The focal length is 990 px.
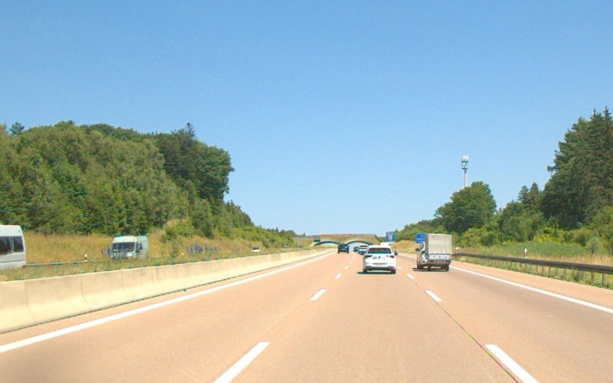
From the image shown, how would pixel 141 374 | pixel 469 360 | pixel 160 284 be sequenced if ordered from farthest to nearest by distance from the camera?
pixel 160 284 > pixel 469 360 > pixel 141 374

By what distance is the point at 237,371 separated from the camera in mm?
11945

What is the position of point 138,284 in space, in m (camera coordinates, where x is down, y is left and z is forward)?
(2.43, 4.54, 27.38)

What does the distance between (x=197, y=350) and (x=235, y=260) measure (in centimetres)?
3269

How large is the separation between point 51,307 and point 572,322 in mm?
10303

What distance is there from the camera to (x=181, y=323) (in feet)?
62.0

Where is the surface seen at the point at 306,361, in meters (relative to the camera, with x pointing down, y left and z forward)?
(2.12, 0.01, 12.92)

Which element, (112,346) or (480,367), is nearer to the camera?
(480,367)

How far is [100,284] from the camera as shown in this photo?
23.7 meters

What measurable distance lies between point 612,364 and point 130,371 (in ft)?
19.7

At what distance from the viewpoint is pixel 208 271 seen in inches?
1533

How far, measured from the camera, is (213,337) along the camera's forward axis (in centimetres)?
1612

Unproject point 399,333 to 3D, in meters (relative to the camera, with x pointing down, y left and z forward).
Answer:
(2.33, -1.60, 17.01)

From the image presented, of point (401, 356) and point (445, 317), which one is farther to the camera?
point (445, 317)

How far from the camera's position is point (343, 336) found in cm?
1624

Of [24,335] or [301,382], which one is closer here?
[301,382]

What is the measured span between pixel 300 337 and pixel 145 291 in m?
12.2

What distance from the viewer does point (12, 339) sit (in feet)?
52.7

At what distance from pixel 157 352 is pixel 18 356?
72.3 inches

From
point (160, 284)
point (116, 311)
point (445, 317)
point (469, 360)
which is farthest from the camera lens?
point (160, 284)

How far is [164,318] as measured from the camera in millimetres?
20184

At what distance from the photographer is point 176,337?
639 inches

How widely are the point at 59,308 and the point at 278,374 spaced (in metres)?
9.93
